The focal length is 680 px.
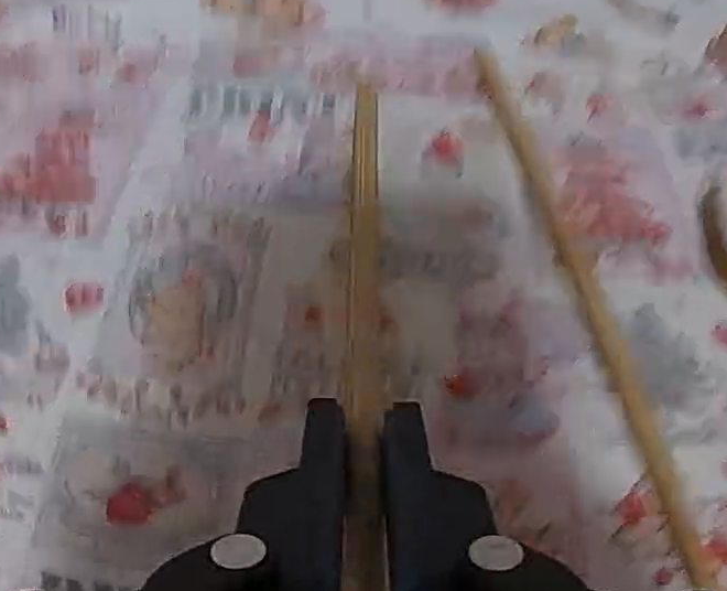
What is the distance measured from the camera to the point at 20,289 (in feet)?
0.539

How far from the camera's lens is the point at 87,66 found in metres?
0.231

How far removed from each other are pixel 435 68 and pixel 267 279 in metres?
0.116

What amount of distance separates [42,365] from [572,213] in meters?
0.153

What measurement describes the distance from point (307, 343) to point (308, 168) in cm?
6.3

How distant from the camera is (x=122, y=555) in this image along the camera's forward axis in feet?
0.408

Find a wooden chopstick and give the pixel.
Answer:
(364, 237)

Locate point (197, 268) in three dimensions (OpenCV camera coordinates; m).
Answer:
(-0.043, -0.007, 0.173)

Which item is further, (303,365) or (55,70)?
(55,70)

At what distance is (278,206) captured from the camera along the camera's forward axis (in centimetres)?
19.0

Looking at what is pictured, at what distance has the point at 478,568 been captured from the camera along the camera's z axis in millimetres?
75

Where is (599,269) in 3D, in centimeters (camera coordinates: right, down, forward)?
(6.6, -0.7, 18.2)

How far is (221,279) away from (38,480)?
6.9 cm

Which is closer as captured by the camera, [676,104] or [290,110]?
[290,110]

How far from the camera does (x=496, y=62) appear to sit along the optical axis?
0.805ft

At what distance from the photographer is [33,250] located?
0.568 ft

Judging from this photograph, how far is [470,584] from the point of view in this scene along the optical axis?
0.074 metres

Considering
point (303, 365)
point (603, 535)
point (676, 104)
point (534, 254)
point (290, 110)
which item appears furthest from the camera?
point (676, 104)
